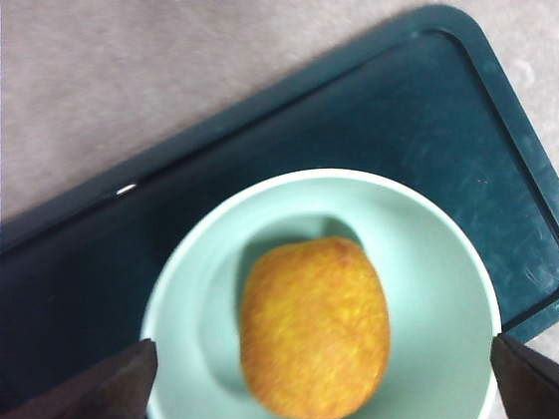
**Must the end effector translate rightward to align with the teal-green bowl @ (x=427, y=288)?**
Yes

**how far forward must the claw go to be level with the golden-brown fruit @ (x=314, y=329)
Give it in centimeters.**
Approx. 3.2 centimeters

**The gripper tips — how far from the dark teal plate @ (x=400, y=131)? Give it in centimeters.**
Approx. 12.9 centimeters

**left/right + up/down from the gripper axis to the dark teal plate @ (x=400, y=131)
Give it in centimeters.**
Right: 3.4 centimeters, then up: 4.4 centimeters

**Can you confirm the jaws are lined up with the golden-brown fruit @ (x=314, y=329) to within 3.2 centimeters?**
Yes

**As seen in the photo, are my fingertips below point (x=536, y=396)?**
No

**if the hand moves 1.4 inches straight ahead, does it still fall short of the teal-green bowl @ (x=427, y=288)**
Yes

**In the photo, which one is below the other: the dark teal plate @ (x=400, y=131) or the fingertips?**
The fingertips

